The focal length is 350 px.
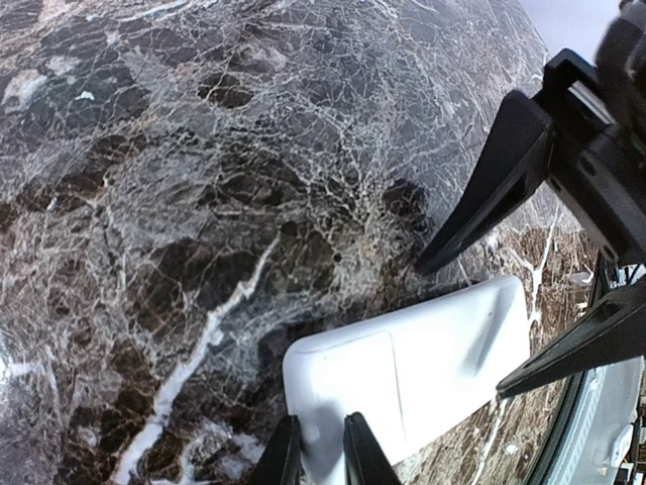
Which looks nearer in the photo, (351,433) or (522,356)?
(351,433)

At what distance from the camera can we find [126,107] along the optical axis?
0.299ft

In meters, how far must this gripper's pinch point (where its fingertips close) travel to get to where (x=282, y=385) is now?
0.02

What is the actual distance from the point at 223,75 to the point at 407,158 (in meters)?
0.09

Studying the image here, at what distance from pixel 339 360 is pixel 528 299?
169 mm

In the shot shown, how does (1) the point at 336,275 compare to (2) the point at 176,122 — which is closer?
(2) the point at 176,122

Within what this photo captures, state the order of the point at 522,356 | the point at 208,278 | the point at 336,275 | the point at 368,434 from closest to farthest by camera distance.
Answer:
the point at 368,434 < the point at 208,278 < the point at 336,275 < the point at 522,356

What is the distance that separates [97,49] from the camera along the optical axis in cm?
8.7

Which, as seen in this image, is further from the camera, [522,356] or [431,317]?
[522,356]

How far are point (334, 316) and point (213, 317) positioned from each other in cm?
4.2

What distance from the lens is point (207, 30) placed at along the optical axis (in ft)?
0.36

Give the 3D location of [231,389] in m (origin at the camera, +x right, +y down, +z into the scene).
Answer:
(-0.025, 0.044, 0.096)

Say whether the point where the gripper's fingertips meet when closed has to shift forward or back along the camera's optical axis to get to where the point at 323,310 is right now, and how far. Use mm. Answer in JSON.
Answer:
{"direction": "forward", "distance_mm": 24}

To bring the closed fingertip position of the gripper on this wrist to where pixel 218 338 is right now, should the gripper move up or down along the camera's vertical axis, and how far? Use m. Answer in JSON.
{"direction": "up", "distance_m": 0.026}

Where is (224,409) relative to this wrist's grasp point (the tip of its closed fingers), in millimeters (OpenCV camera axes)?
(-29, -4, 1)

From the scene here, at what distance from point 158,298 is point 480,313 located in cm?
12.2

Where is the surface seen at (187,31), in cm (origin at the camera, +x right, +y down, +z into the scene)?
(-4.7, -7.8, 10.5)

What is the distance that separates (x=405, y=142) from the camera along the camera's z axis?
0.502 ft

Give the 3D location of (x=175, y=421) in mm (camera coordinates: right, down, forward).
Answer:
(-40, 51, 85)

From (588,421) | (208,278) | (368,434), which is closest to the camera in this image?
(368,434)

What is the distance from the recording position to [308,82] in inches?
5.09

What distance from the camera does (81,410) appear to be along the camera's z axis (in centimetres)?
7.2

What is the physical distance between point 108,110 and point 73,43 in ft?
0.10

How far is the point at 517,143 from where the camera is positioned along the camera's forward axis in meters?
0.10

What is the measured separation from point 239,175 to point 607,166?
120 millimetres

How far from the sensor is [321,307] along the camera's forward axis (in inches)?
4.58

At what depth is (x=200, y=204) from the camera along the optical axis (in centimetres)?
10.0
